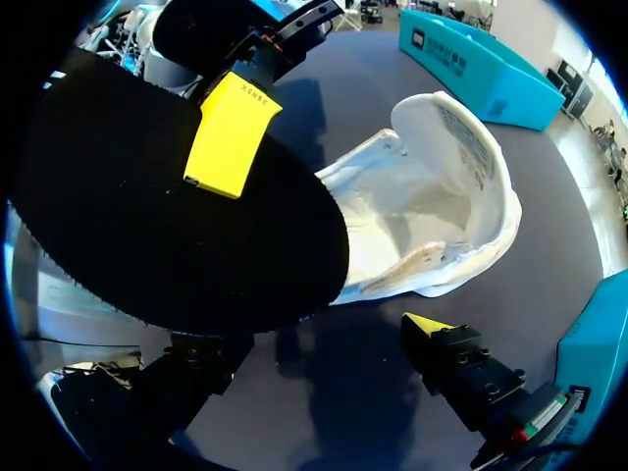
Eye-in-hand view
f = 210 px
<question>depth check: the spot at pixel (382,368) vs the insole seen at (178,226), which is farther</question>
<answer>spot at pixel (382,368)</answer>
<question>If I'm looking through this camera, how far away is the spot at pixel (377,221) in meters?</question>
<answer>0.18</answer>
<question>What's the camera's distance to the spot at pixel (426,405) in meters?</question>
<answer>0.15</answer>
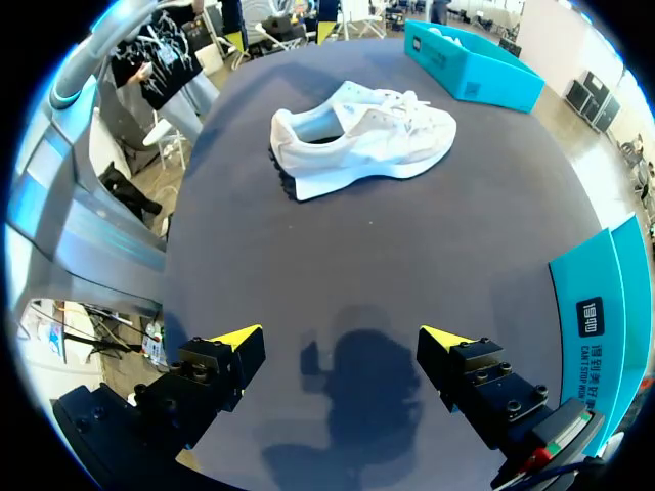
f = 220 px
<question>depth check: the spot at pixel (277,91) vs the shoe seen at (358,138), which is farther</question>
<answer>spot at pixel (277,91)</answer>
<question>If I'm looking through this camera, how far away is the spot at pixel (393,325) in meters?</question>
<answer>0.23</answer>
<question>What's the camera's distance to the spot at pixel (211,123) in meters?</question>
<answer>0.42</answer>
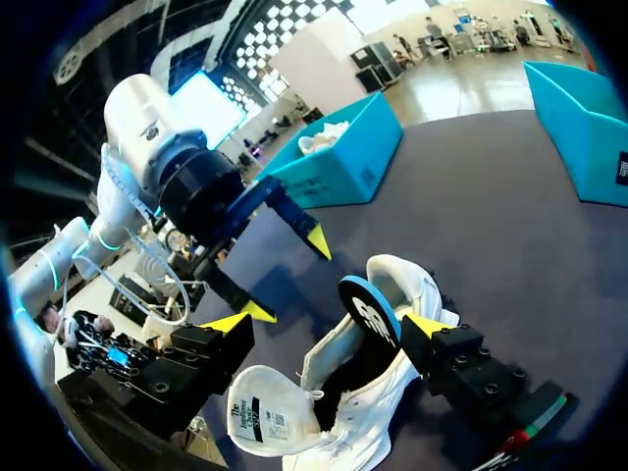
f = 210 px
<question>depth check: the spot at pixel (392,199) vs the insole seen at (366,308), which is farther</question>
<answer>spot at pixel (392,199)</answer>
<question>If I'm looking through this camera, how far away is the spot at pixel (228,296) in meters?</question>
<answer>0.18</answer>
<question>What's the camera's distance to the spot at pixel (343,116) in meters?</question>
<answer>0.55</answer>
